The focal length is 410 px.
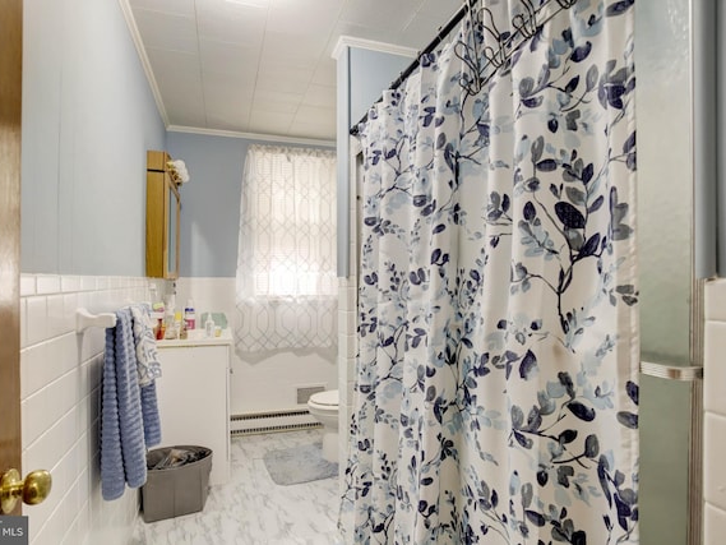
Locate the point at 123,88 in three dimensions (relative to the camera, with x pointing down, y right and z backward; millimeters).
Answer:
(-842, -1102, -1831)

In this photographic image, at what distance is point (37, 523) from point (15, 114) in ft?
2.99

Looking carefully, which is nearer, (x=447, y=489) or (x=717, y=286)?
(x=717, y=286)

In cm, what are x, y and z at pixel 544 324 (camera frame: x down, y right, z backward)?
(10, 36, -82)

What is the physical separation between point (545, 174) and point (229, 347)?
6.99ft

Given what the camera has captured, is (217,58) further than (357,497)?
Yes

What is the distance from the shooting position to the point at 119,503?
5.55 ft

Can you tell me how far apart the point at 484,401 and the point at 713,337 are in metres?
0.48

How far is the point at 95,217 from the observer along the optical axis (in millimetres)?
1427

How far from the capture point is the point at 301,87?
8.59ft

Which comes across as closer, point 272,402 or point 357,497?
point 357,497

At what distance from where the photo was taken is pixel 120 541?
1703mm

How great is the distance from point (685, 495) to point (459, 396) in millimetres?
533

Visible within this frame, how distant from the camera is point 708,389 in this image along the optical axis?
59 cm

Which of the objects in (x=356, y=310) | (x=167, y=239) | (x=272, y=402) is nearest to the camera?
(x=356, y=310)

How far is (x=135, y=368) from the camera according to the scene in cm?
145

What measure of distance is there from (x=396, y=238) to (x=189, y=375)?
5.45ft

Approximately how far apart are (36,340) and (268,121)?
2.62 metres

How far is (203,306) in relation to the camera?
3.35 meters

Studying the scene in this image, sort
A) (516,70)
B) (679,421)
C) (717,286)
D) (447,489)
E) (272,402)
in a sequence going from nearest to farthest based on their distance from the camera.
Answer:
(717,286) → (679,421) → (516,70) → (447,489) → (272,402)

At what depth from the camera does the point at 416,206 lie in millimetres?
1255

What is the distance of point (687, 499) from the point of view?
0.70 metres

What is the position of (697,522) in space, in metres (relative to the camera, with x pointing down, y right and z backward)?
(0.41, 0.54, -0.68)
